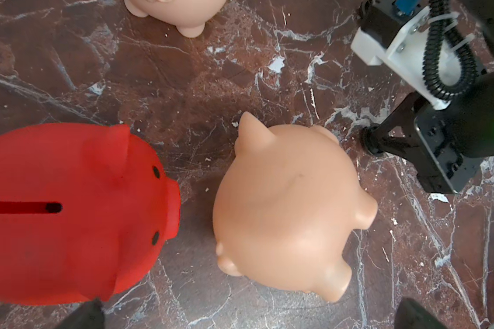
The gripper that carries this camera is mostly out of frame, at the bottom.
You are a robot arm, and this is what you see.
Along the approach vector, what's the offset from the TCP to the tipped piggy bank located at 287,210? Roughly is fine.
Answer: 8 centimetres
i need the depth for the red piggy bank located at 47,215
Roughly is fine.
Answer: 14 centimetres
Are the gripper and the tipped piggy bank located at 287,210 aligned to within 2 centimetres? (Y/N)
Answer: N
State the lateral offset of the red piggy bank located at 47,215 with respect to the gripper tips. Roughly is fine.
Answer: left 9 centimetres
